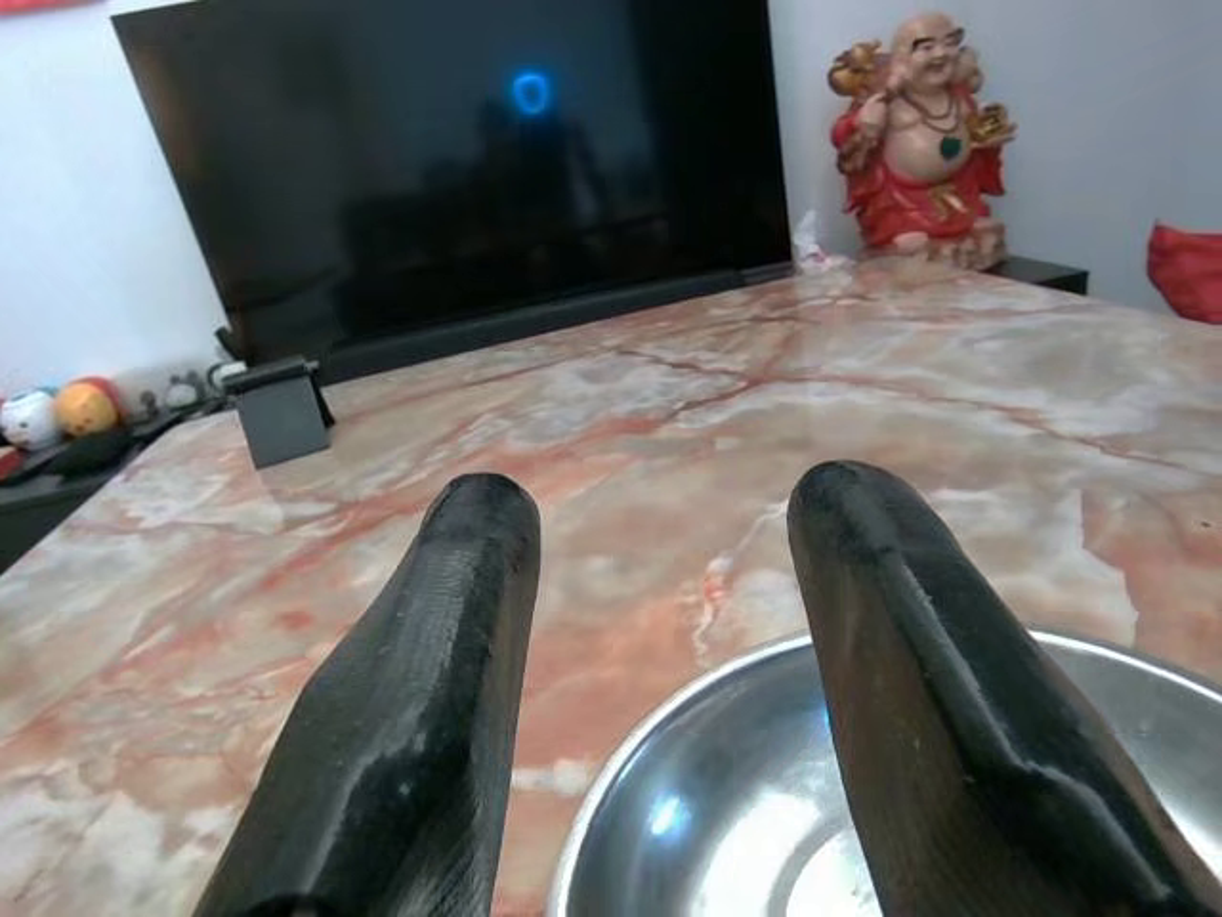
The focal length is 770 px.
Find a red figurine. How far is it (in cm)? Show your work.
Location: (927, 138)
Edges: (831, 137), (1006, 142)
Apparent size = sqrt((1006 - 831)^2 + (142 - 137)^2) = 175 px
Real size ≈ 31.4 cm
Depth = focal length * real size / apparent size = 770 * 31.4 / 175 = 138.2 cm
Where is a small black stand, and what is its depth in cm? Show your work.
Location: (279, 409)
Edges: (267, 365), (295, 456)
Apparent size = sqrt((295 - 267)^2 + (456 - 365)^2) = 95 px
Real size ≈ 8.2 cm
Depth = focal length * real size / apparent size = 770 * 8.2 / 95 = 66.5 cm
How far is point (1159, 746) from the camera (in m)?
0.21
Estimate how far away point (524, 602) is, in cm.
8.8
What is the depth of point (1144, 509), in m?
0.35
